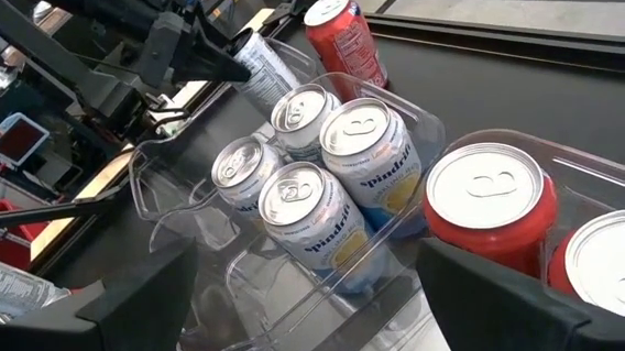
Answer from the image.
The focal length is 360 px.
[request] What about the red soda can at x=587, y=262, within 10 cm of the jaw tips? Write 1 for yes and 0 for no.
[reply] 0
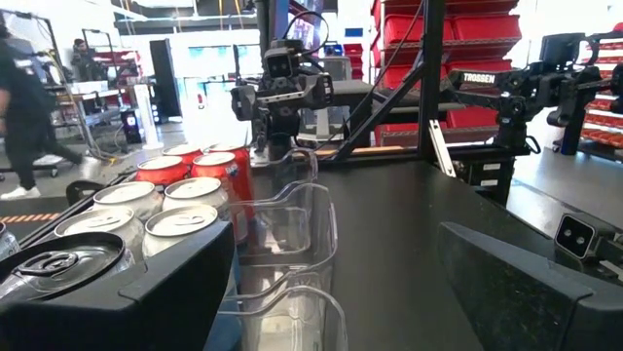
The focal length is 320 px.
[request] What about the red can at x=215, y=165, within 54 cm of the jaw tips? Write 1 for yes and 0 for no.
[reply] 1
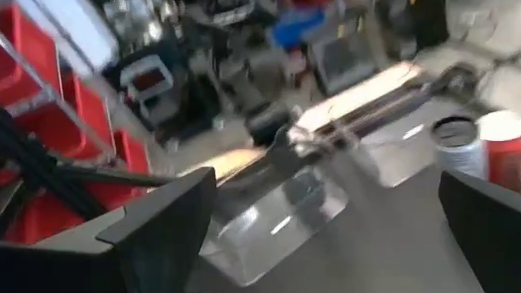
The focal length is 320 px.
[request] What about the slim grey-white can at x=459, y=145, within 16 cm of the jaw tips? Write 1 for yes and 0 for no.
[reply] 0
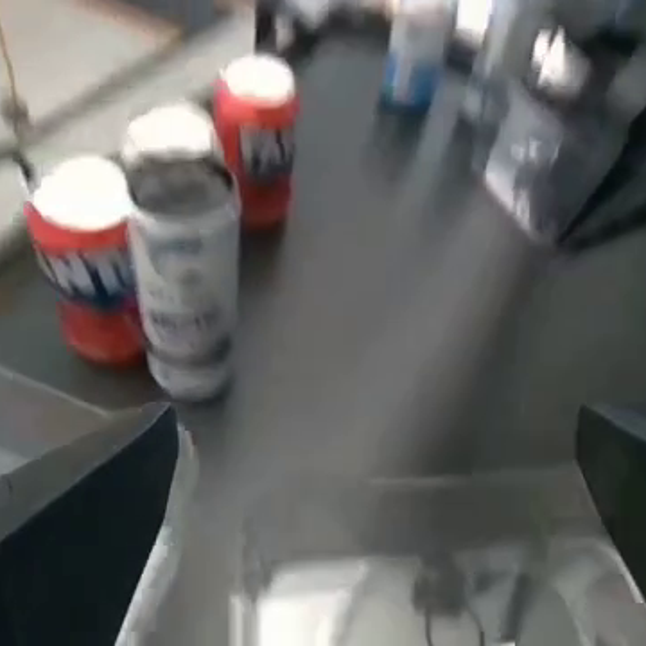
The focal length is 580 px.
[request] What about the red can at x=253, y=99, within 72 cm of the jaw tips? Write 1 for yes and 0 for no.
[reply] 1
